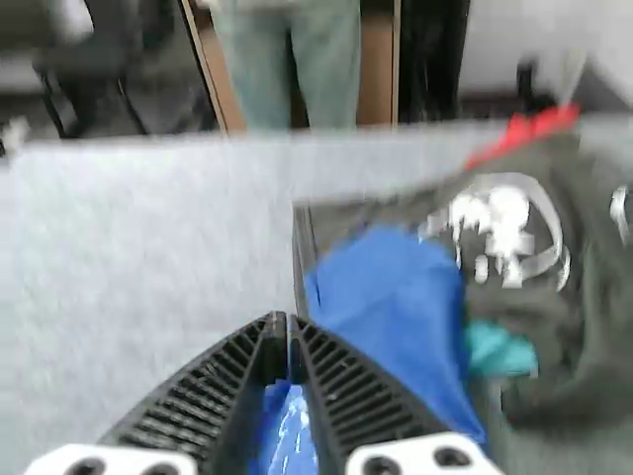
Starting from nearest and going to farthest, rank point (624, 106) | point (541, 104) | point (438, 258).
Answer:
point (438, 258) → point (624, 106) → point (541, 104)

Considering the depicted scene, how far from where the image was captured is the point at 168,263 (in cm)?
45.1

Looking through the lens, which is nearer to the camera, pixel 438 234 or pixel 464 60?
pixel 438 234

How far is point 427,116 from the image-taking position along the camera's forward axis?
5.234ft

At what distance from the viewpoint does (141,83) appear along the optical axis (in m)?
2.100

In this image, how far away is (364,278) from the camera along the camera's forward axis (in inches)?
15.35

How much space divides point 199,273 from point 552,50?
148.7 cm

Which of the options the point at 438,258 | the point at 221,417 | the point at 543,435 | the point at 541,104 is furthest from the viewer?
the point at 541,104

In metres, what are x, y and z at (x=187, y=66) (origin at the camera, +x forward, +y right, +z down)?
(2.131, -0.560, -0.784)

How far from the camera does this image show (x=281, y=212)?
18.84 inches

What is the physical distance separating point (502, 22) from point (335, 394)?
1.690 m

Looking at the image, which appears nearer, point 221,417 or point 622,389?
point 221,417

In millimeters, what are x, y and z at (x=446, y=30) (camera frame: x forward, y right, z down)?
(1521, 472, -682)

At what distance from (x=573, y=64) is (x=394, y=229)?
4.111ft

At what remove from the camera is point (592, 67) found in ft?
4.088

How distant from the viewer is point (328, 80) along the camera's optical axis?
1033 mm

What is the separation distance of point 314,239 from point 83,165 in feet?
1.087

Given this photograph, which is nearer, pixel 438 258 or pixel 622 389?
pixel 622 389

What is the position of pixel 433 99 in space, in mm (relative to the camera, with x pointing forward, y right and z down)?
(1660, 469, -491)

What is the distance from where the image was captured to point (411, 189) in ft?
1.562

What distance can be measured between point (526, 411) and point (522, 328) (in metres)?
0.064

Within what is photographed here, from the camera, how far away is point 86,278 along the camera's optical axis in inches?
17.82

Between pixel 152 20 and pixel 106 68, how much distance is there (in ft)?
1.289
